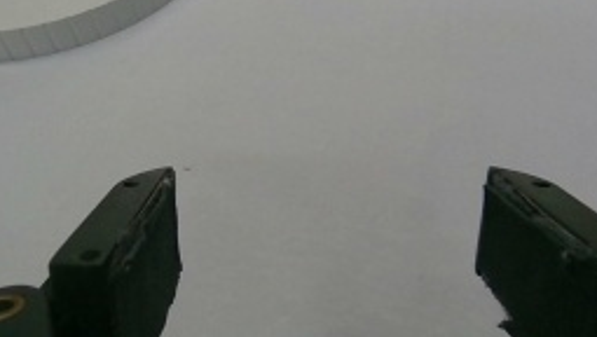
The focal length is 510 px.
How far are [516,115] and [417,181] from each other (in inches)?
2.00

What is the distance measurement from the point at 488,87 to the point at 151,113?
0.14 m

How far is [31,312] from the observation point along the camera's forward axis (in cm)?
6.4

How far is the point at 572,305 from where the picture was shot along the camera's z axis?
7.3 centimetres

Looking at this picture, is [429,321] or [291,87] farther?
[291,87]

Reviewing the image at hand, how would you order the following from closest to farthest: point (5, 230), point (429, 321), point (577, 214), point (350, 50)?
point (577, 214) → point (429, 321) → point (5, 230) → point (350, 50)

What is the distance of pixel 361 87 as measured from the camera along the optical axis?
208mm

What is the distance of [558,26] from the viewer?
22.9 cm

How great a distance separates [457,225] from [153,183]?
0.354ft

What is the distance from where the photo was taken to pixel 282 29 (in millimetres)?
237

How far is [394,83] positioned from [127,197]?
0.15 metres

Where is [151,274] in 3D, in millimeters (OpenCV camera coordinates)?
(-24, 17, 81)

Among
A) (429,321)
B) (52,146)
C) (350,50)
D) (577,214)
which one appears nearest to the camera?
(577,214)

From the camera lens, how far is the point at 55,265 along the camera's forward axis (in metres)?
0.07

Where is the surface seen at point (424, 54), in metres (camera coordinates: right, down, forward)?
(0.054, -0.049, 0.220)

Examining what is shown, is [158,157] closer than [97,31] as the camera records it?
Yes

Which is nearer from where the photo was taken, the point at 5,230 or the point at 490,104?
the point at 5,230

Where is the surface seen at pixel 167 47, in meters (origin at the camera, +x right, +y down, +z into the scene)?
(-0.060, -0.055, 0.232)

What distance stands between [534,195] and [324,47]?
0.15 m

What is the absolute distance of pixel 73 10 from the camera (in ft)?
0.76

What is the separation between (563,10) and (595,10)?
0.01 m

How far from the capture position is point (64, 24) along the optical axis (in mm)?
229

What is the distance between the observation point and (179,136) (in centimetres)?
19.5
